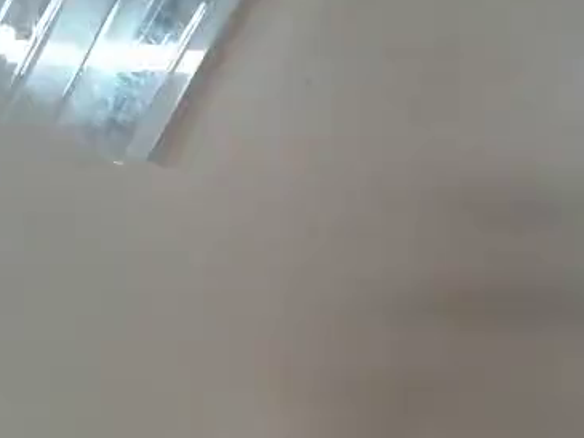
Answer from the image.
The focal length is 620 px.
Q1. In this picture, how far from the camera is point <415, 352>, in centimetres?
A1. 62.2

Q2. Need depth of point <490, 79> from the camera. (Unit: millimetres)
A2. 576

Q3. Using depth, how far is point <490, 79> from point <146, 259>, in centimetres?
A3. 37.5

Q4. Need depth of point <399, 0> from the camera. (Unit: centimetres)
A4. 57.3

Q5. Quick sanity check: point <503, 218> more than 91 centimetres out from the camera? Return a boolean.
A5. false

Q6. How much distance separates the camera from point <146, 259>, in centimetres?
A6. 63.1

